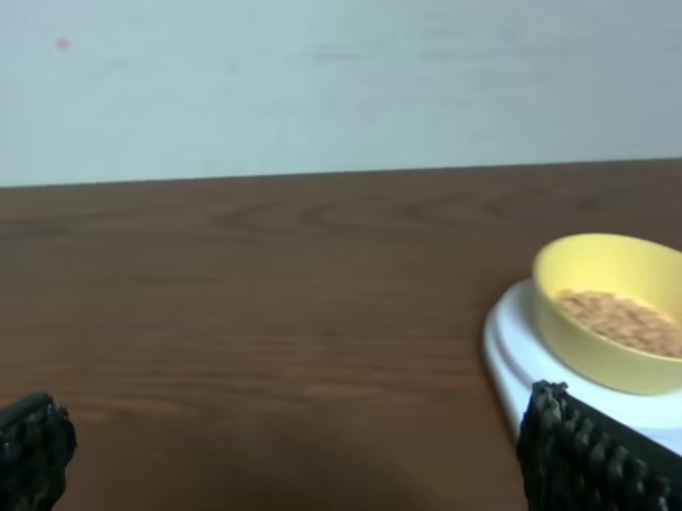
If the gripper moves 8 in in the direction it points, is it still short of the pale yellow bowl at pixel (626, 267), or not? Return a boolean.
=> true
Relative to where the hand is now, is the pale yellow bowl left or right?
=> right
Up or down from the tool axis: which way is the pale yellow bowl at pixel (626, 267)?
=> down
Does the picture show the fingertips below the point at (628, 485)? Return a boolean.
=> false
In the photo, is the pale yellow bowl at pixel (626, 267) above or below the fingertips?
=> above
